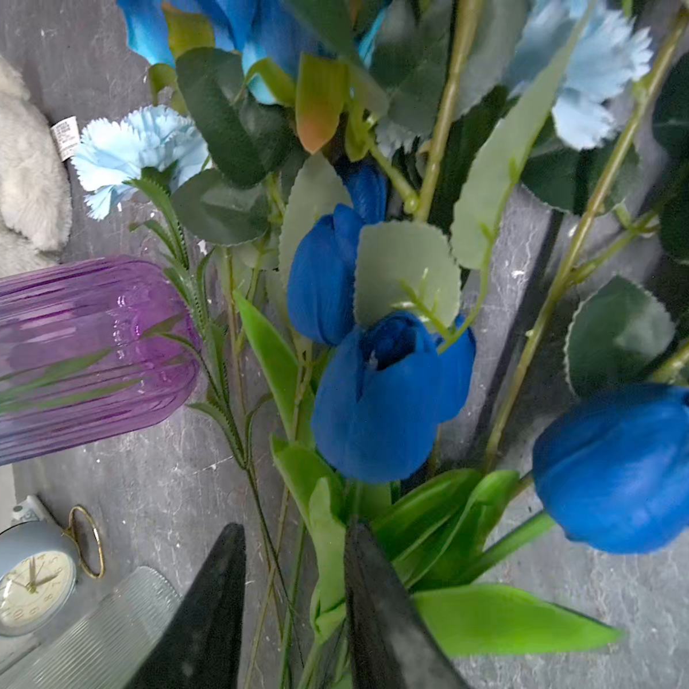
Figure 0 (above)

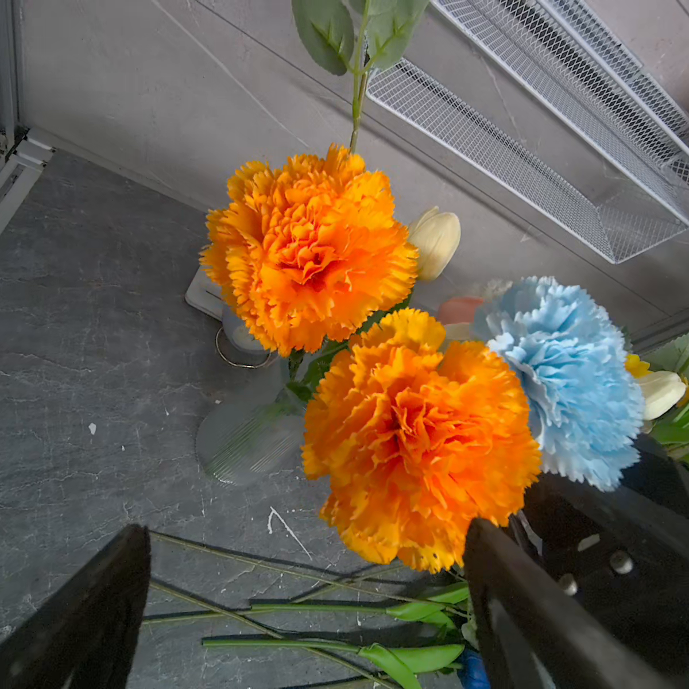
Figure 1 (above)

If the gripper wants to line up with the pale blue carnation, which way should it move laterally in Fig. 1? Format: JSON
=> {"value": "right"}
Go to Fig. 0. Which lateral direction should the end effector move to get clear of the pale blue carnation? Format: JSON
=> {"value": "right"}
